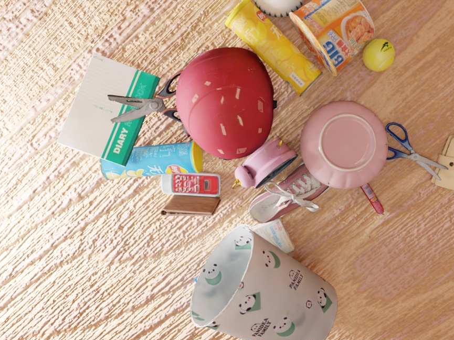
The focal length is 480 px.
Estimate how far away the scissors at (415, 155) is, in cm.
105.4
